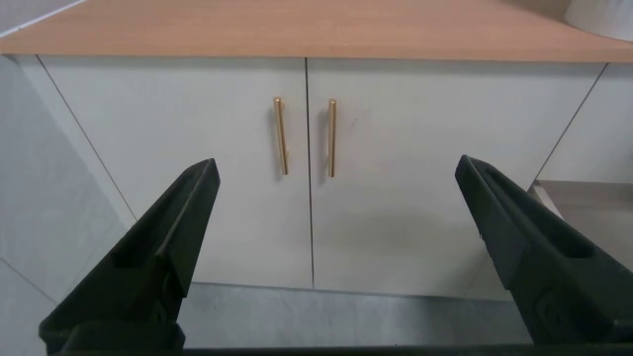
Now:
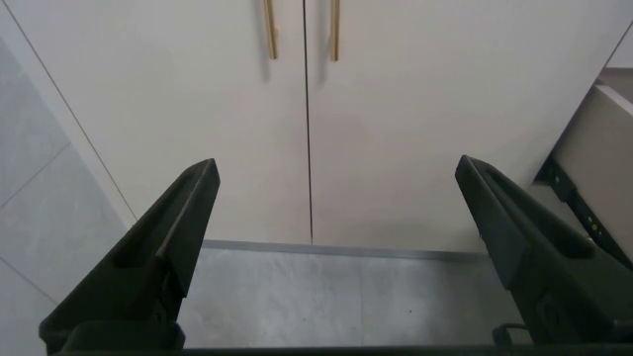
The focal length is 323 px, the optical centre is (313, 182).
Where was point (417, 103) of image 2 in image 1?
[396, 198]
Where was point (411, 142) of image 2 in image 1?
[393, 222]
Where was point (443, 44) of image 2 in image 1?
[414, 163]
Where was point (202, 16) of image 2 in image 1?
[231, 143]
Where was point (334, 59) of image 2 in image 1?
[331, 175]
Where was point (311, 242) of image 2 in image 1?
[312, 286]
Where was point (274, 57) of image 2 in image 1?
[285, 173]
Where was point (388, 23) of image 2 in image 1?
[372, 151]
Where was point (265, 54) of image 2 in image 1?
[278, 166]
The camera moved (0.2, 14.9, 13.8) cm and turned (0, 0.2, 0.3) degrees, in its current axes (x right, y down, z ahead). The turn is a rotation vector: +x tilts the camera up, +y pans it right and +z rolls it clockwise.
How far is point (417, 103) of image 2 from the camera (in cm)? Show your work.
Match in image 1: (396, 198)
Lens distortion: small
With the camera's turn undone = (396, 198) rotated by (0, -0.2, -0.3) degrees = (395, 198)
Shift in y = 198 - 103 = 95 px
Pixels from centre = 198 - 182 = 16 px
Depth = (focal length * move down - pixels from centre * move ahead) / shift = (323 * 14.9 - 16 * 13.8) / 95 = (4812.7 - 220.8) / 95 = 4591.9 / 95 = 48.3 cm
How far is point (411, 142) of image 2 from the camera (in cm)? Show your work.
Match in image 1: (393, 222)
Lens distortion: small
With the camera's turn undone = (393, 222) rotated by (0, -0.2, -0.3) degrees = (392, 222)
Shift in y = 222 - 142 = 80 px
Pixels from centre = 222 - 182 = 40 px
Depth = (focal length * move down - pixels from centre * move ahead) / shift = (323 * 14.9 - 40 * 13.8) / 80 = (4812.7 - 552) / 80 = 4260.7 / 80 = 53.3 cm
